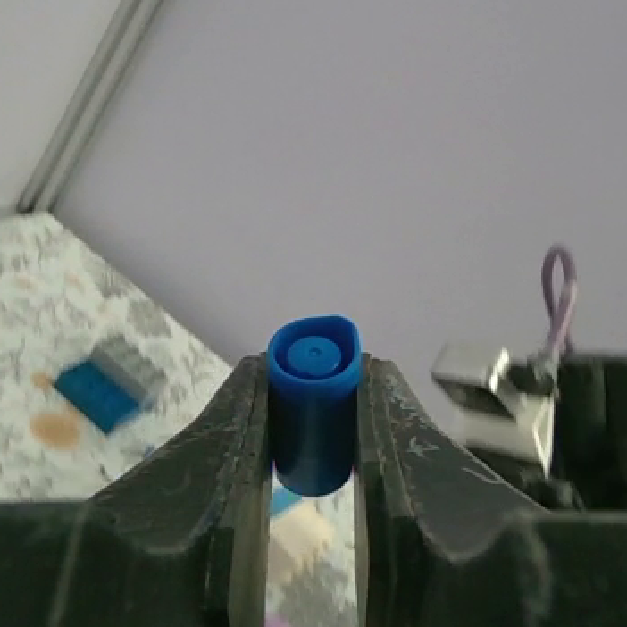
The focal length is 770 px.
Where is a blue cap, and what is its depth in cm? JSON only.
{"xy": [317, 343], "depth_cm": 12.9}
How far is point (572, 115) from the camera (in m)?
0.690
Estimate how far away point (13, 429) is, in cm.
57.0
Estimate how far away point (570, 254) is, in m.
0.714
